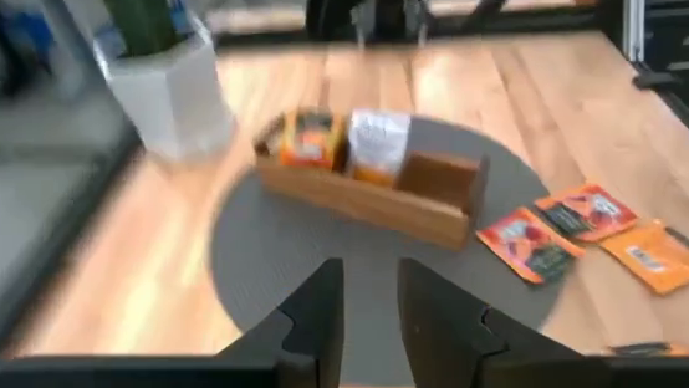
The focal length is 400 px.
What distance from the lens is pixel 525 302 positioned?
35.4cm

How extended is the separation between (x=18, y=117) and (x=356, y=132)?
2.833m

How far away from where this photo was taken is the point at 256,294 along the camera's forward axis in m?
0.384

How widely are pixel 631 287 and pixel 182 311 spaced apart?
0.412m

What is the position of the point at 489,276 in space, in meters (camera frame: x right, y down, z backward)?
(0.136, 0.078, -0.377)

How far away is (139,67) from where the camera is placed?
1.458ft

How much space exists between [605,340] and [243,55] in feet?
2.317

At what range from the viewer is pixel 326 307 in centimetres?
7.4

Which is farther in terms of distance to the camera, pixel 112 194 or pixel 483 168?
pixel 112 194

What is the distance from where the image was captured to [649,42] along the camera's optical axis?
707mm

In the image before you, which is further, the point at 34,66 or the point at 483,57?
the point at 34,66

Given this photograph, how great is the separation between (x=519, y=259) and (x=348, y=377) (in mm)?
195

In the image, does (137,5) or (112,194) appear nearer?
(137,5)

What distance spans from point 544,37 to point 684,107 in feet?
0.837

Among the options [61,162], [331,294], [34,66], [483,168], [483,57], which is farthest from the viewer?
[34,66]

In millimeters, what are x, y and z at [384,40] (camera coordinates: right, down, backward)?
(72, -277, -737)

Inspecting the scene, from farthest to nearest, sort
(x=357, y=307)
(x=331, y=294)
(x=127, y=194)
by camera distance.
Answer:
(x=127, y=194) → (x=357, y=307) → (x=331, y=294)

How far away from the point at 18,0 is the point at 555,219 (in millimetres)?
3962

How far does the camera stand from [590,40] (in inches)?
27.14

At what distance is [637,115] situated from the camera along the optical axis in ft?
1.755

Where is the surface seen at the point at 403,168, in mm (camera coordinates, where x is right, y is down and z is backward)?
(63, -27, -436)

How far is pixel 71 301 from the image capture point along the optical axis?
1.299 feet

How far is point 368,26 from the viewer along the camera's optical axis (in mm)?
737
